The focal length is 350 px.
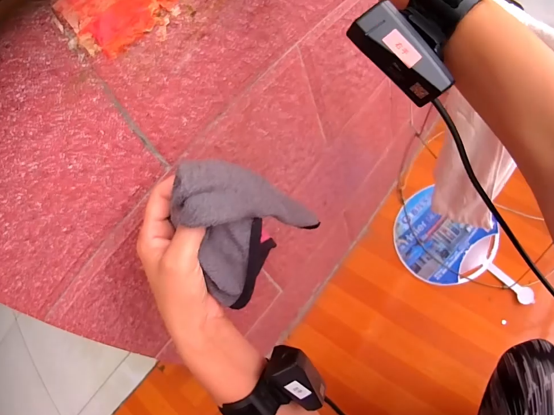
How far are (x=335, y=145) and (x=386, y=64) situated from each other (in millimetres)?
345

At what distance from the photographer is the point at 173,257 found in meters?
0.231

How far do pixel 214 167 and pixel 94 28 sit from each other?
0.433ft

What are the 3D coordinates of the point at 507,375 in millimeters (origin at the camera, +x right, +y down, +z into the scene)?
(270, 204, 313)

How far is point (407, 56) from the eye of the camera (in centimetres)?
18.4

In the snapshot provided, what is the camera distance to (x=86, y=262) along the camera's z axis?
0.281m

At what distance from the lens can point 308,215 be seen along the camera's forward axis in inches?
12.49

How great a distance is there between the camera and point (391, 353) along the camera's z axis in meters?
0.665

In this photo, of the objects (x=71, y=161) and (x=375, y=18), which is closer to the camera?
(x=375, y=18)

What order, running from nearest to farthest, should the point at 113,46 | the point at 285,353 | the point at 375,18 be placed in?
the point at 375,18 → the point at 113,46 → the point at 285,353

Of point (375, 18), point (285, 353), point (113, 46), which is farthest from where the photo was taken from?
point (285, 353)

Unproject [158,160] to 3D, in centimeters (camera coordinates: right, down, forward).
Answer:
(-10.4, -4.1, 29.6)

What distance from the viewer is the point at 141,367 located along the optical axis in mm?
780

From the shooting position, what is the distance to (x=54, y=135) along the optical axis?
21.0 cm

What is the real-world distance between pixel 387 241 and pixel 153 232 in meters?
0.654

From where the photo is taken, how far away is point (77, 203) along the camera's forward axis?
0.821 ft

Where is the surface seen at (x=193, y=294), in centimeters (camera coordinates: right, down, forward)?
(-5.9, 6.2, 23.9)

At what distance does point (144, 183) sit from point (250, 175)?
0.338ft

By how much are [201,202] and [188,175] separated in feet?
0.065

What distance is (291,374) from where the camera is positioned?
25.9cm

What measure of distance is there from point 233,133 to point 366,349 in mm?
556
